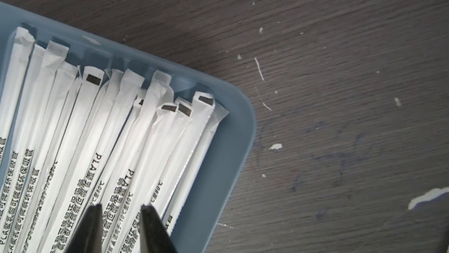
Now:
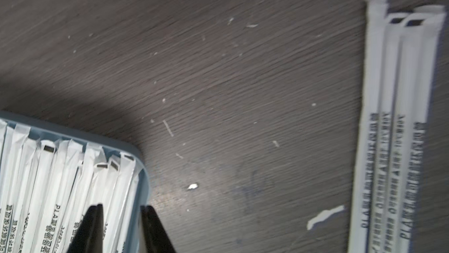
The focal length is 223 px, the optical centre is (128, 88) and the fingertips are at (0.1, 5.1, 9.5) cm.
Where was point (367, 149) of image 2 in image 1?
out of view
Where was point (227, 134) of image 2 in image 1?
[336, 84]
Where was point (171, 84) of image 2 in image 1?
[275, 8]
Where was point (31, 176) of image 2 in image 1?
[65, 114]
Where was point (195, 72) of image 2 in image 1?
out of view
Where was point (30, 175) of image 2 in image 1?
[62, 112]
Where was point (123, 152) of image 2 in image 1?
[199, 92]
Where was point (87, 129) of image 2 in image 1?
[153, 54]
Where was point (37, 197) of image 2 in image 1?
[70, 142]
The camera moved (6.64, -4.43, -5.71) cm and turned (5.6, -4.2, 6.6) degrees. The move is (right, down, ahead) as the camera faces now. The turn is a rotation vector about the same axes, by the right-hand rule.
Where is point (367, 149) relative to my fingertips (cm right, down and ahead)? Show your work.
Match in image 1: out of view, so can't triangulate
Depth ≈ 18.0 cm
Right of the camera ≈ 19.4 cm
Down from the camera ≈ 4.6 cm
Offset = (right, down, depth) − fingertips = (19.4, 4.6, 18.0) − (0.1, 5.1, 9.5) = (19.3, -0.5, 8.5) cm
Would the fingertips close on that exact spot? no
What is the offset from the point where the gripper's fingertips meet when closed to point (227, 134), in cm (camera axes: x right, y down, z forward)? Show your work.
Match in image 1: (336, 84)
Lens distortion: small
Without the rotation = (336, 84) rotated by (-5.6, 4.2, -6.6) degrees = (368, 80)
Disparity in x = 368 − 227 = 141 px
Pixels from centre = 368 − 128 = 240 px
Depth = (focal length × move right − pixels from centre × move ahead) ÷ disparity = (223 × 6.64 − 240 × (-5.71)) ÷ 141 = (1480.72 − (-1370.4)) ÷ 141 = 2851.12 ÷ 141 = 20.2 cm
Right of the camera ≈ 9.0 cm
Down from the camera ≈ 3.9 cm
Offset = (right, down, depth) − fingertips = (9.0, 3.9, 20.2) − (0.1, 5.1, 9.5) = (8.9, -1.2, 10.7) cm
Would the fingertips close on that exact spot? no
